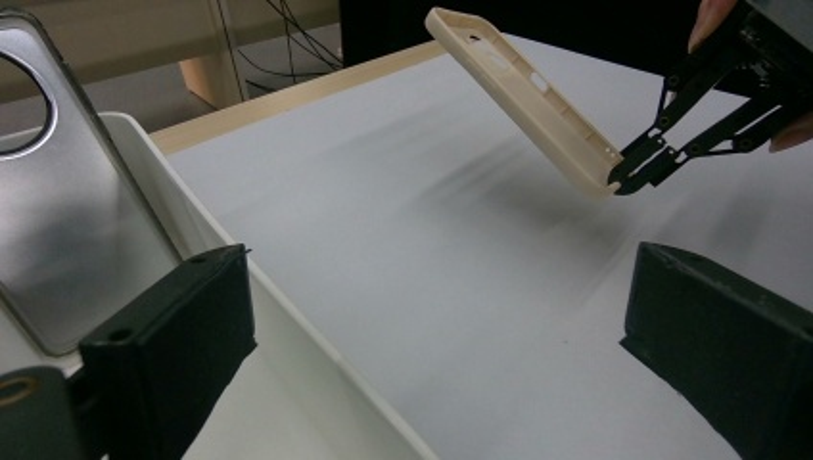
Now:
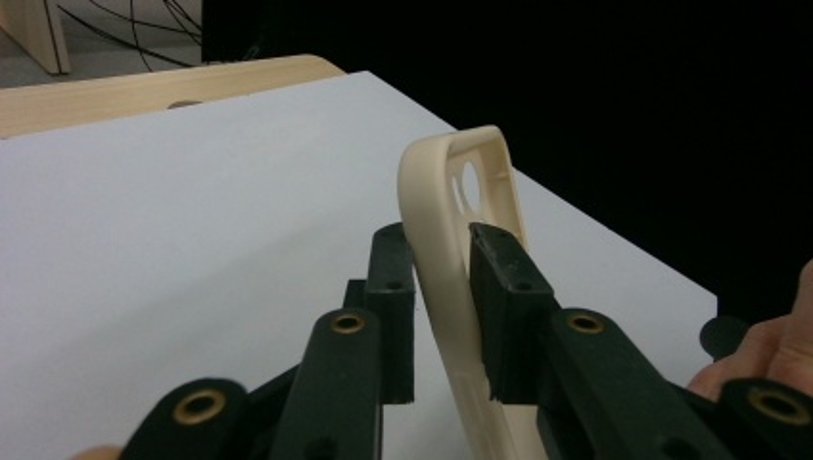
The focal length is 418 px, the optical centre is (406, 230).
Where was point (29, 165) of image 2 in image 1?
[306, 121]
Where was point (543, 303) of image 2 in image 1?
on the gripper
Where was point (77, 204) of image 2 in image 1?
[339, 136]
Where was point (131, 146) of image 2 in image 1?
[356, 104]
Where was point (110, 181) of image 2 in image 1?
[352, 123]
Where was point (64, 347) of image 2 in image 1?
[363, 200]
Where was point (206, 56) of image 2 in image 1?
hidden
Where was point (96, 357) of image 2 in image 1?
[382, 203]
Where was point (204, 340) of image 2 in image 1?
[441, 194]
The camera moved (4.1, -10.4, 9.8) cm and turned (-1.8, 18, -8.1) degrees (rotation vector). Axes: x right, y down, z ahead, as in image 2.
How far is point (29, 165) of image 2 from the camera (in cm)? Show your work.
Match in image 1: (306, 121)
Lens distortion: small
With the camera's turn undone = (306, 121) rotated by (1.8, -18, 8.1) degrees = (170, 66)
Parallax in x = 170 - 29 = 141 px
Pixels from centre = 170 - 406 = -236 px
Depth = (focal length * move right - pixels from centre * move ahead) / parallax = (418 * 4.1 - (-236) * 9.8) / 141 = (1713.8 - (-2312.8)) / 141 = 4026.6 / 141 = 28.6 cm
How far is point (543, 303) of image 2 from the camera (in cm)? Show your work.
Match in image 1: it moves with the camera, so can't triangulate
Depth by eye ~ 7.6 cm
